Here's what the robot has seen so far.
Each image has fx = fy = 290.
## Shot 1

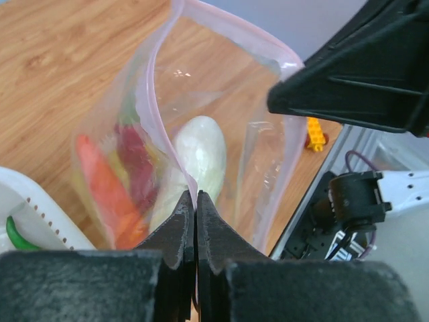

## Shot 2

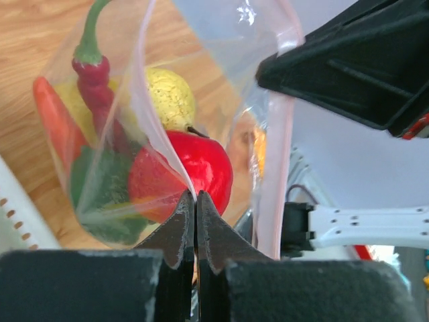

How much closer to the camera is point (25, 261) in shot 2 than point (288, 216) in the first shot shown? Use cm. 51.2
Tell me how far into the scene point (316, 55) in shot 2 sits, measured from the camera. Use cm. 14.8
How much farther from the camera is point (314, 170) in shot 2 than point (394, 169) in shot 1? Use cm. 14.4
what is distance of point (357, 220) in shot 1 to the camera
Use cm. 43.8
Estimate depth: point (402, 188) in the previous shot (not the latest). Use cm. 41.7
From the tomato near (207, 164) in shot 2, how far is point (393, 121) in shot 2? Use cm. 10.9
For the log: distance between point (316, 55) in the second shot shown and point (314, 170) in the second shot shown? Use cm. 71.3
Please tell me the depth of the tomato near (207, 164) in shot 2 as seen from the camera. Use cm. 17.7
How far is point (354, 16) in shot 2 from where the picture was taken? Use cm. 15.1
